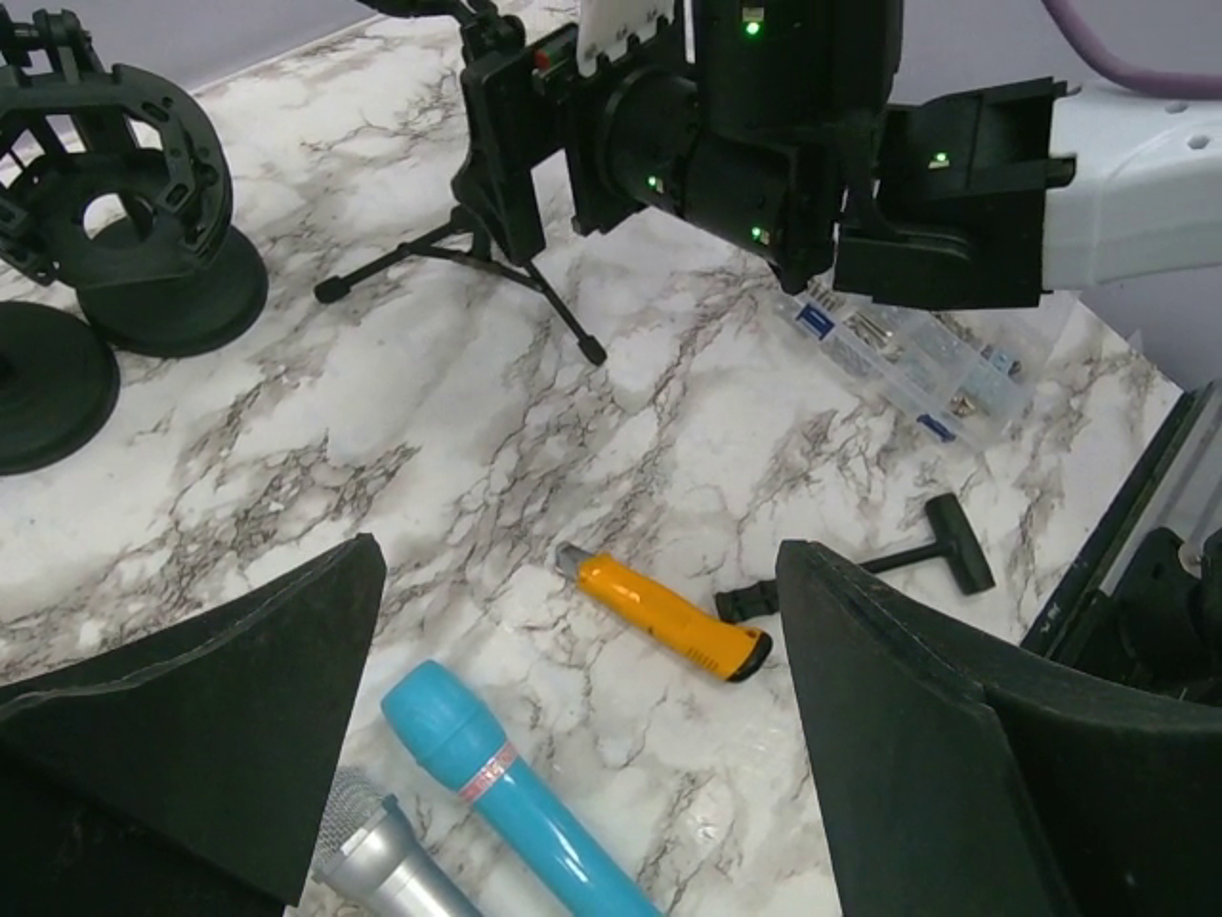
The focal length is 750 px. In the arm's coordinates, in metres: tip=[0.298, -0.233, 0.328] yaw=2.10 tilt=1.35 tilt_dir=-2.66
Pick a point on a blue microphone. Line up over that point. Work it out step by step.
Blue microphone: at (447, 726)
Where the gripper would land: (489, 737)
Gap right in the image ≈ -0.022 m
Gap up in the image ≈ 0.005 m
Image right, in the arm's axes = (cos(yaw), sin(yaw)) = (cos(2.10), sin(2.10)) = (-0.505, 0.863)
Image up, in the arm's axes = (-sin(yaw), cos(yaw)) = (-0.863, -0.505)
Move = gap right × image right + gap up × image up = -0.022 × (-0.505, 0.863) + 0.005 × (-0.863, -0.505) = (0.007, -0.022) m
Goal = tip + move = (0.298, -0.233) + (0.007, -0.022) = (0.305, -0.255) m
Length of the move = √(0.007² + (-0.022)²) = 0.023 m
Lined up before moving (within 0.02 m)? 0.023 ≥ 0.02, so no
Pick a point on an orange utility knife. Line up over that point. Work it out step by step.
Orange utility knife: at (732, 650)
Where the gripper would land: (489, 737)
Gap right in the image ≈ 0.140 m
Gap up in the image ≈ 0.056 m
Image right, in the arm's axes = (cos(yaw), sin(yaw)) = (cos(2.10), sin(2.10)) = (-0.505, 0.863)
Image up, in the arm's axes = (-sin(yaw), cos(yaw)) = (-0.863, -0.505)
Move = gap right × image right + gap up × image up = 0.140 × (-0.505, 0.863) + 0.056 × (-0.863, -0.505) = (-0.119, 0.093) m
Goal = tip + move = (0.298, -0.233) + (-0.119, 0.093) = (0.179, -0.140) m
Length of the move = √((-0.119)² + 0.093²) = 0.151 m
Lined up before moving (within 0.02 m)? 0.151 ≥ 0.02, so no
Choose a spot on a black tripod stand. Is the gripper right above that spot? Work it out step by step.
Black tripod stand: at (485, 214)
Where the gripper would land: (489, 737)
Gap right in the image ≈ -0.029 m
Gap up in the image ≈ 0.249 m
Image right, in the arm's axes = (cos(yaw), sin(yaw)) = (cos(2.10), sin(2.10)) = (-0.505, 0.863)
Image up, in the arm's axes = (-sin(yaw), cos(yaw)) = (-0.863, -0.505)
Move = gap right × image right + gap up × image up = -0.029 × (-0.505, 0.863) + 0.249 × (-0.863, -0.505) = (-0.200, -0.151) m
Goal = tip + move = (0.298, -0.233) + (-0.200, -0.151) = (0.098, -0.384) m
Length of the move = √((-0.200)² + (-0.151)²) = 0.251 m
Lined up (within 0.02 m)? 0.251 ≥ 0.02, so no
